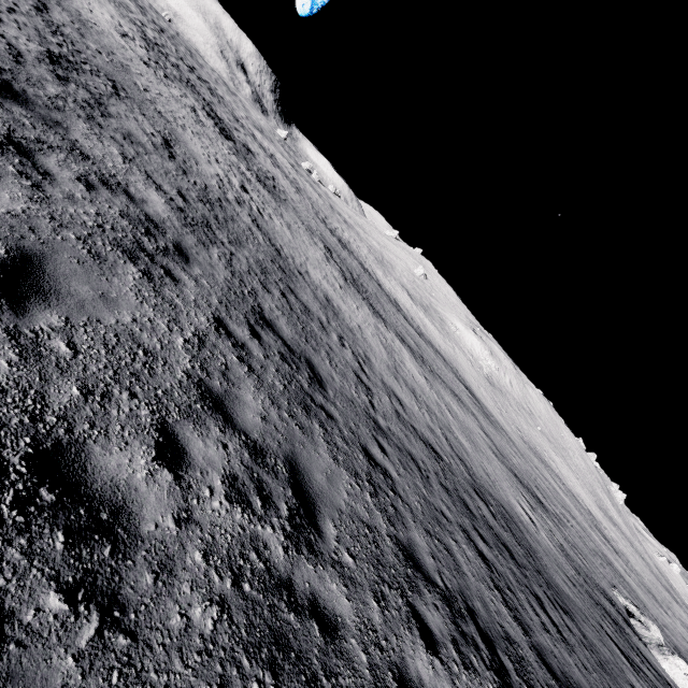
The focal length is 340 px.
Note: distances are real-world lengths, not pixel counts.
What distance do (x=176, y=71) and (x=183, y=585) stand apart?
4028 centimetres

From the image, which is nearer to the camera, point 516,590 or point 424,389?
point 516,590

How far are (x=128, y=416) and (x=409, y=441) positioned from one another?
8.81 metres

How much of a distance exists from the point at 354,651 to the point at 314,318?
967 cm

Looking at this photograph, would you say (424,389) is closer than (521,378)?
Yes

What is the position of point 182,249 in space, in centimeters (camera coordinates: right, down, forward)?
(-361, -210, 767)

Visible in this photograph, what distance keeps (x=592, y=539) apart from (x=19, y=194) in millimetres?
46345

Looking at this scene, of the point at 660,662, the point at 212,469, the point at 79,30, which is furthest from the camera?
the point at 660,662

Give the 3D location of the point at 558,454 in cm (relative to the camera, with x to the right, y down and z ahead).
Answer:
(3665, 1883, 5878)

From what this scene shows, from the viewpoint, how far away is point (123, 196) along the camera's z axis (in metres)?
7.28

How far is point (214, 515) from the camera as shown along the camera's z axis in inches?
134

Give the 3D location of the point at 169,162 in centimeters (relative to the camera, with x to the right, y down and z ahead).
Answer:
(-587, -609, 1156)

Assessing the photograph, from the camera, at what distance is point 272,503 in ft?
13.5

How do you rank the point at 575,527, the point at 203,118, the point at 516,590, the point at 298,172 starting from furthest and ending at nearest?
the point at 298,172 > the point at 575,527 > the point at 203,118 > the point at 516,590

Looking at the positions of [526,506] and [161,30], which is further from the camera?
[161,30]

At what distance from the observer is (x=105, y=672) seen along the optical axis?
200 centimetres

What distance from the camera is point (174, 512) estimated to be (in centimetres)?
310

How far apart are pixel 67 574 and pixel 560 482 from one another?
56.5 m

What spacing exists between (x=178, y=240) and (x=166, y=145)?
729 centimetres

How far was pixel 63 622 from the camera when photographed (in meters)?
2.02

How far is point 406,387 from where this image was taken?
16156 mm

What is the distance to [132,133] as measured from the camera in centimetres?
1073

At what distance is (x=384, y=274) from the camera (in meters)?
53.9
